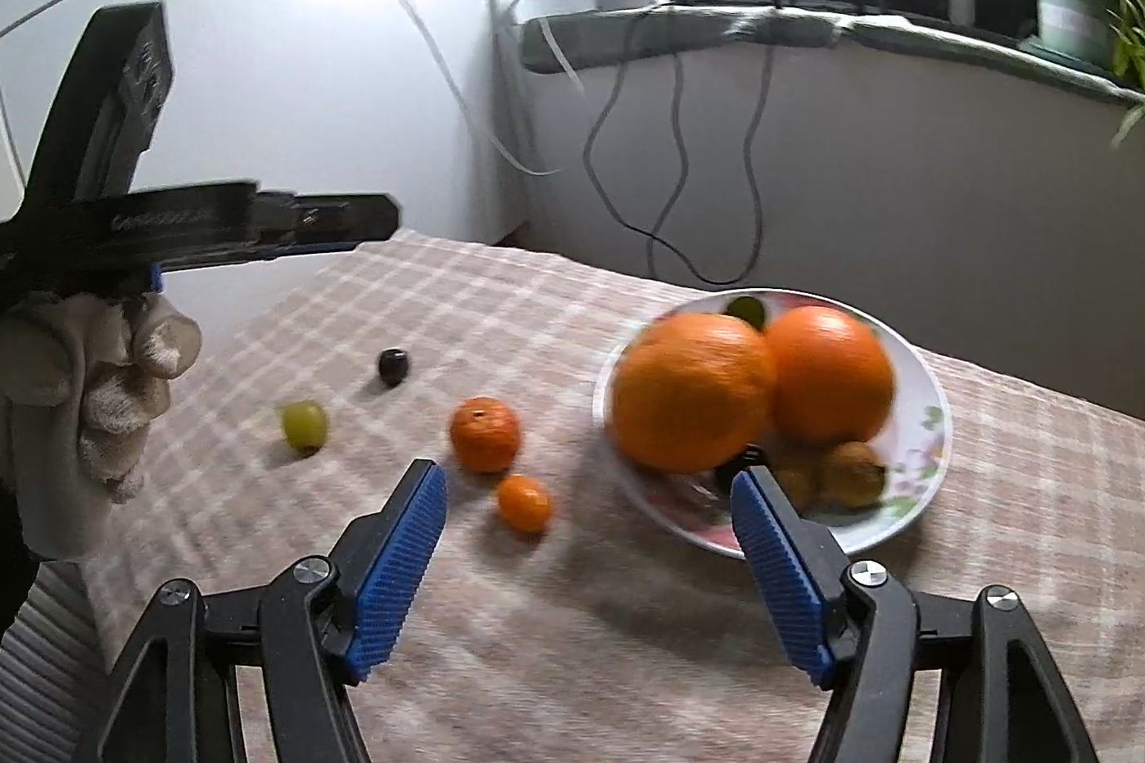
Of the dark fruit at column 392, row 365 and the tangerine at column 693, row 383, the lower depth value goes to the tangerine.
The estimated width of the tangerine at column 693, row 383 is 63 millimetres.
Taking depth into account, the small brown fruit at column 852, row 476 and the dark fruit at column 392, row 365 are 276 millimetres apart.
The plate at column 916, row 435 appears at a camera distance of 202 millimetres.
